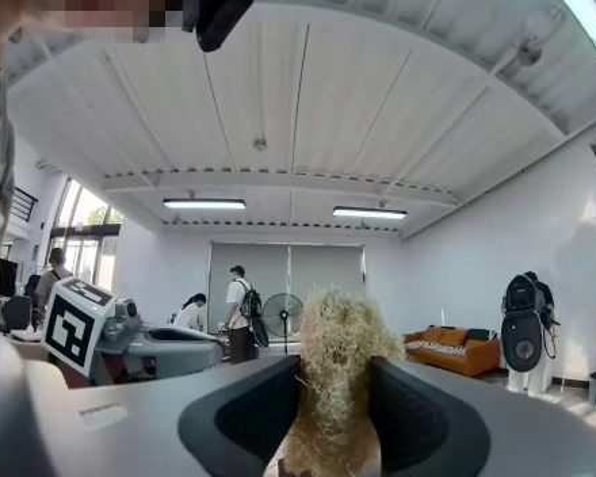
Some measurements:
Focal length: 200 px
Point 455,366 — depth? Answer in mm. About 1890 mm
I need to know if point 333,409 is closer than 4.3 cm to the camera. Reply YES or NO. NO
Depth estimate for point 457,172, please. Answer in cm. About 216.5 cm
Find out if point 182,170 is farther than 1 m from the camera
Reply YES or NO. YES
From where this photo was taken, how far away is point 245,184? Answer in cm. About 254.5 cm
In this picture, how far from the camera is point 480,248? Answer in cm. About 228.4 cm
